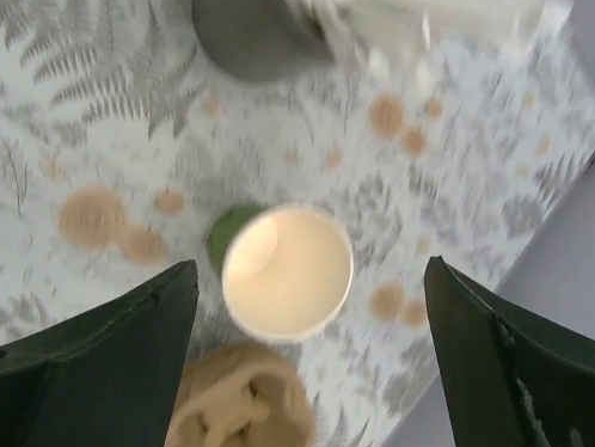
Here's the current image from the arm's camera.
Question: distance from camera to point <576, 302>? Measure in millimetres. Answer in JSON.
Answer: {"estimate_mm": 495}

Question: Could you check if point <458, 349> is closer to the camera than 200 millimetres? Answer in JSON.
Answer: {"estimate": true}

Question: Estimate the distance that separates point <458, 349> and point <576, 302>. Measure in millimetres. Answer in JSON.
Answer: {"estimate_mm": 465}

Question: How distant is point <307, 158> from point <49, 151>? Measure in millimetres. Answer in JSON.
Answer: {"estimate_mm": 198}

Question: Which is closest to the camera between point <307, 158> and point <49, 151>? Answer in JSON.
Answer: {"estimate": "point <49, 151>"}

